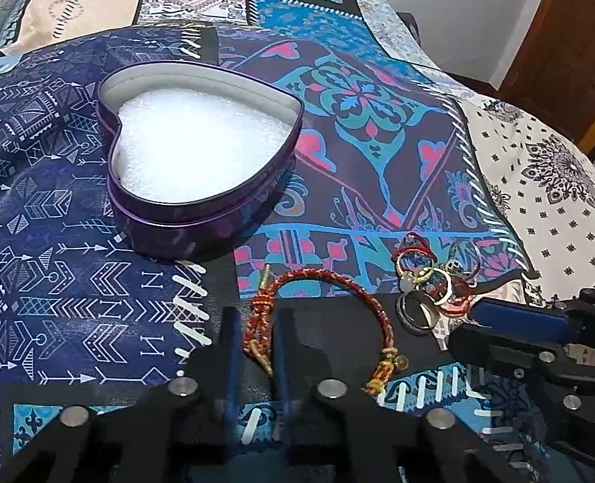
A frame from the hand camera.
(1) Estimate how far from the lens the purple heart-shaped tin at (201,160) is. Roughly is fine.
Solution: About 14 centimetres.
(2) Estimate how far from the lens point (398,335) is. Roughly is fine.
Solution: About 14 centimetres.
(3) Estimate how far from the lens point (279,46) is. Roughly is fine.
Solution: About 23 centimetres.
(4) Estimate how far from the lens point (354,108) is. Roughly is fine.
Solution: About 21 centimetres.
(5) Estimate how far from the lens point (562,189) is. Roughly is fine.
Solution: About 23 centimetres.
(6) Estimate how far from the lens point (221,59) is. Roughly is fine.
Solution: About 21 centimetres.
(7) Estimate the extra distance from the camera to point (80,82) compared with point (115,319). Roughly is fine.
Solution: About 5 centimetres.
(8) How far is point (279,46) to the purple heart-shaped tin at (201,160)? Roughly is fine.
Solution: About 14 centimetres.
